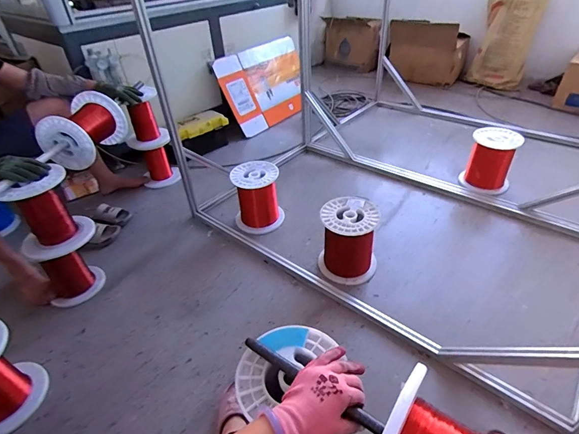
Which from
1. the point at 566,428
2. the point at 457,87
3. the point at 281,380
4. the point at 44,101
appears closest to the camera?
the point at 281,380

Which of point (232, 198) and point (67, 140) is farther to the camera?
point (232, 198)

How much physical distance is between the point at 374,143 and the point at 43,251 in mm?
1607

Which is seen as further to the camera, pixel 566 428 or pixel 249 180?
pixel 249 180

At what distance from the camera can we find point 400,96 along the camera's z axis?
2.465 meters

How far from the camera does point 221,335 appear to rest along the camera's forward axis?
1.089 metres

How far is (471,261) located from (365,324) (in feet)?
1.637

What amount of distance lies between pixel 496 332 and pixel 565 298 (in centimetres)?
27.3

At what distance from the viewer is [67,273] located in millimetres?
1310

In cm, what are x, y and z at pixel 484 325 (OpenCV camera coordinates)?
(59.1, 32.8, 105.5)

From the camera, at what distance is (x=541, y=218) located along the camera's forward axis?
1370 mm

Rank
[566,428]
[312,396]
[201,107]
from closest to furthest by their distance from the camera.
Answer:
[312,396] < [566,428] < [201,107]

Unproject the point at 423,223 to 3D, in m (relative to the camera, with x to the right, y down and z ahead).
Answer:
(0.551, 0.028, 1.436)

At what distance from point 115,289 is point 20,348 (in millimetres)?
308

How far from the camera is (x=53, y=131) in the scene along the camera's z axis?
1.218 m

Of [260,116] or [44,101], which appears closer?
[44,101]

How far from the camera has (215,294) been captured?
3.982 feet

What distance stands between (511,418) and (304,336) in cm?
65.1

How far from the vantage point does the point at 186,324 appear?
1.135 meters

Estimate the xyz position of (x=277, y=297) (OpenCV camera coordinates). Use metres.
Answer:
(-0.039, 0.273, 1.171)

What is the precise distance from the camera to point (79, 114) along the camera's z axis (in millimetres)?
1329

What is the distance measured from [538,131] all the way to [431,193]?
3.035ft

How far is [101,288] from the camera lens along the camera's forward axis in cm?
123.9
